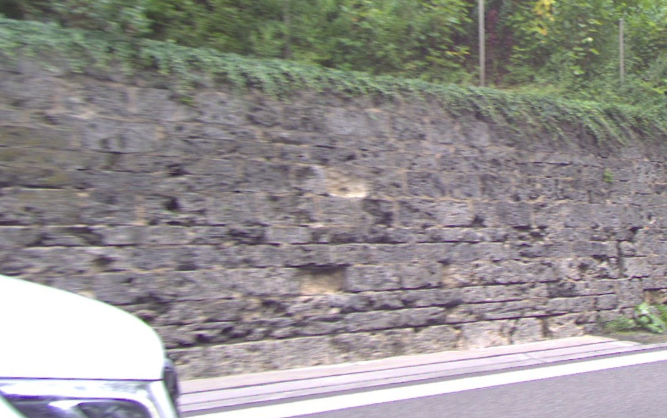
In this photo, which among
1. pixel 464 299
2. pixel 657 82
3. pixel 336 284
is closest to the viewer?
pixel 336 284

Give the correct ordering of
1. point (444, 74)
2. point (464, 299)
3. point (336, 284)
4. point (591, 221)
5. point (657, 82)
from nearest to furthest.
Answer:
point (336, 284)
point (464, 299)
point (591, 221)
point (444, 74)
point (657, 82)

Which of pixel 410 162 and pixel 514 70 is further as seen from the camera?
pixel 514 70

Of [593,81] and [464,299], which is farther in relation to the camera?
[593,81]

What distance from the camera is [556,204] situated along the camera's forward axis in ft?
24.4

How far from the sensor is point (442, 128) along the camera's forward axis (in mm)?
7104

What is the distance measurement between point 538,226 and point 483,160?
103 cm

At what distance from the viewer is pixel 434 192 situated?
22.5 ft

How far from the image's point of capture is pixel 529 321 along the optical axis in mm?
6857

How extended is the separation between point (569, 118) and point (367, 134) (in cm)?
299

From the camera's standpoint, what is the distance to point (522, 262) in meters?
6.98

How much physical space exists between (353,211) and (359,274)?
2.07 feet

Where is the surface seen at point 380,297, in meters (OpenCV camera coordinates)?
(0.48, 0.86, 6.32)

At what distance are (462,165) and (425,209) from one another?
2.30 feet

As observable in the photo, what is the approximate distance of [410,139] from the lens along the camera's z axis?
22.7 feet

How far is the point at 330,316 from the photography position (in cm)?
606

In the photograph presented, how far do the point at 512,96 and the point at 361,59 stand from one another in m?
1.92

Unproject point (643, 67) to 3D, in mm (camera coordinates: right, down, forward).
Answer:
(4607, -2046, 8647)

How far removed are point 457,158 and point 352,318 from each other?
2.20 meters

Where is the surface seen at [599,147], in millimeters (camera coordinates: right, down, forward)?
(3601, -812, 7964)

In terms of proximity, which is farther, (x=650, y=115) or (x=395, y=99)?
(x=650, y=115)

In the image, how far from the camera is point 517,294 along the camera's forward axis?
6852 mm

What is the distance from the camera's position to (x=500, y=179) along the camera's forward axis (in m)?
7.17
